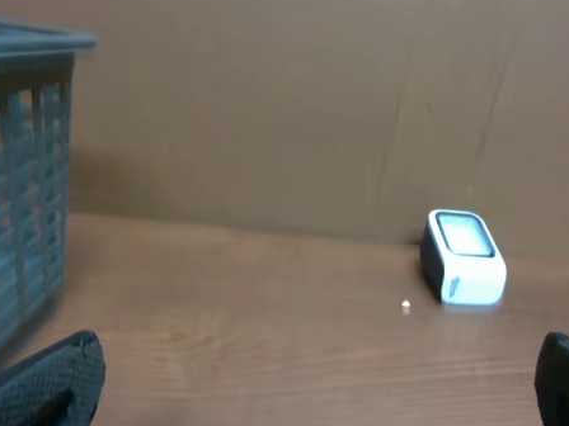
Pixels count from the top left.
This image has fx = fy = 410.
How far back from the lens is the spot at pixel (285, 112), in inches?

24in

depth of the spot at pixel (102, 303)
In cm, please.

48cm

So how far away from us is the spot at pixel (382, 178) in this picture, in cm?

65cm

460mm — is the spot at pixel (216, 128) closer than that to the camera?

no

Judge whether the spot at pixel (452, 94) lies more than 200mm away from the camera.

yes

